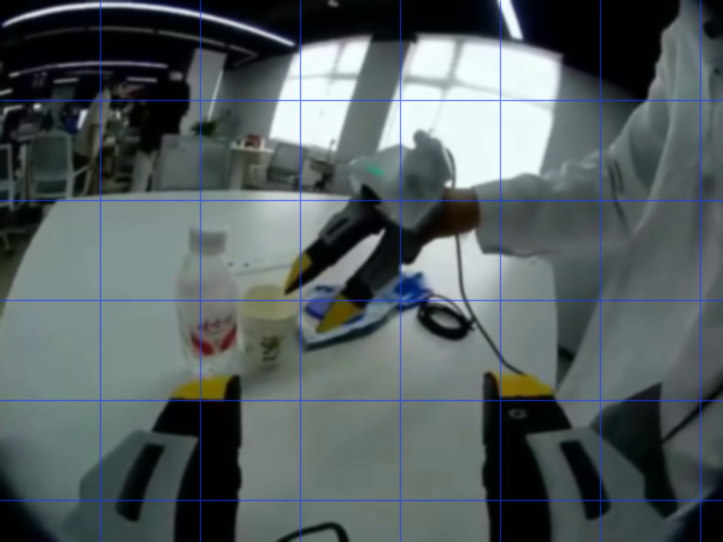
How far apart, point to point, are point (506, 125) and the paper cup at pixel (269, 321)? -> 267 cm
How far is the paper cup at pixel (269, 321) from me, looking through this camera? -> 27 cm
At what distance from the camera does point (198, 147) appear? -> 126 cm
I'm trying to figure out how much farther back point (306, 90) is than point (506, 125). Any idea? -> 145 cm
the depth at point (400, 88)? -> 257 cm
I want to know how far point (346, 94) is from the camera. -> 305 cm
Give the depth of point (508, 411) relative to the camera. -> 8 cm
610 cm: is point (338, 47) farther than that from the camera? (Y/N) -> N
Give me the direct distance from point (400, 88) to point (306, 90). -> 172 cm
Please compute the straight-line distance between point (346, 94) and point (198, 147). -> 253 cm
